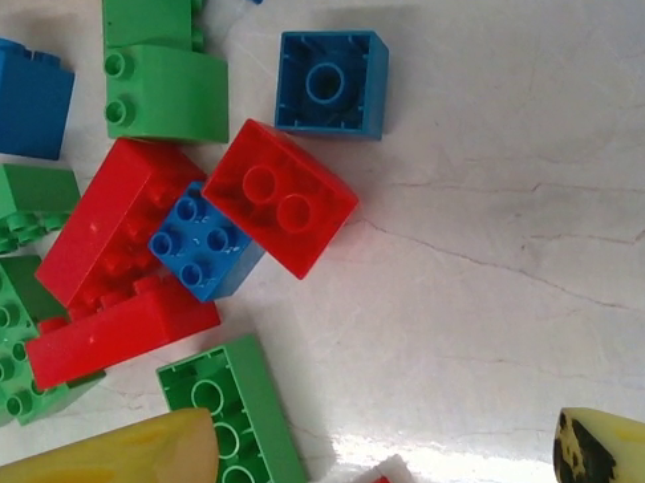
Imagine someone sliding the blue brick seen at (15, 90) over to the red lego seen at (266, 185). Right or left, in the image?
right

Based on this camera view, which vertical direction (up or down) moves the gripper toward the red lego seen at (266, 185)?
up

When the blue brick seen at (15, 90) is moved to the red lego seen at (266, 185), is the motion up or down in the image?
down

